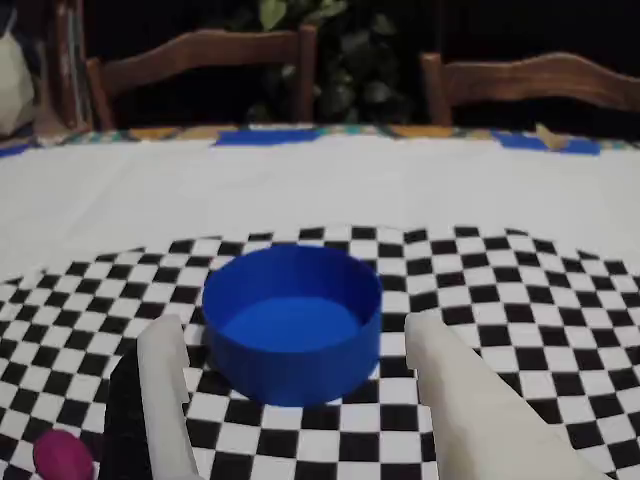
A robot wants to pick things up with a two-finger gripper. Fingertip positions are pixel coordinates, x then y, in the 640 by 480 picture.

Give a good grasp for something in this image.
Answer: [[193, 337], [235, 335]]

